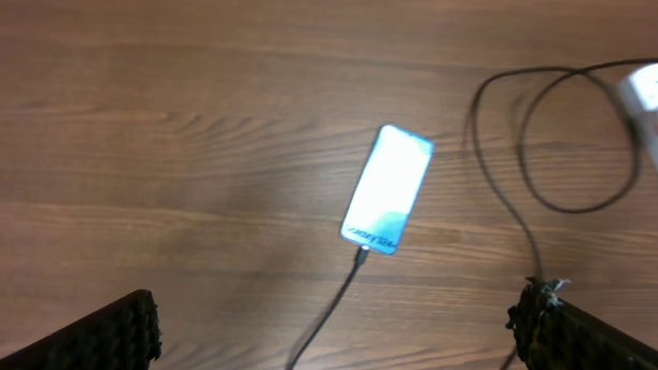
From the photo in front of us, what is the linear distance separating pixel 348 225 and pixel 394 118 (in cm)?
15.4

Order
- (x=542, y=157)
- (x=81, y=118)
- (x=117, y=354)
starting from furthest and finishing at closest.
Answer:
(x=542, y=157) > (x=81, y=118) > (x=117, y=354)

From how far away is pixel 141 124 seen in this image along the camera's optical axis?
0.432m

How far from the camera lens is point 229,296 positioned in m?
0.429

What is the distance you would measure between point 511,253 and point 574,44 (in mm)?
313

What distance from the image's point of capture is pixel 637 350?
0.206 feet

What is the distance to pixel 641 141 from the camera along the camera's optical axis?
1.632ft

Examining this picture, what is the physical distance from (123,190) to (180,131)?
3.92 inches

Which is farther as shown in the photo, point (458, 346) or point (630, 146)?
point (630, 146)

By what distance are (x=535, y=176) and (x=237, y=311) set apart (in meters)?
0.433

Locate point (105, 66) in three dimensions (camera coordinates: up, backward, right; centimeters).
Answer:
(14.9, -43.2, -28.0)

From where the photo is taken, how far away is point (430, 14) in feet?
1.572

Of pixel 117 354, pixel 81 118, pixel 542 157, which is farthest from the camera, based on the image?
pixel 542 157

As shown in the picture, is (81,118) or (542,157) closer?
(81,118)

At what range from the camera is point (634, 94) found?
479 mm

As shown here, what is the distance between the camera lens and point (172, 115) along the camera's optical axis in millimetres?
436

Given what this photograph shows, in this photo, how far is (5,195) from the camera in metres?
0.411

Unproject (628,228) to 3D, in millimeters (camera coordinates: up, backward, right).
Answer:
(-61, -487, 420)

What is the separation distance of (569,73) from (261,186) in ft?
1.504

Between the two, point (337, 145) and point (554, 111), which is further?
point (554, 111)

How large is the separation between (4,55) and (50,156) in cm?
13.6

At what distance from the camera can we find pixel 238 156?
0.441m

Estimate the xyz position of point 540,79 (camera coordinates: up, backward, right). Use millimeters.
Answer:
(149, -489, 296)
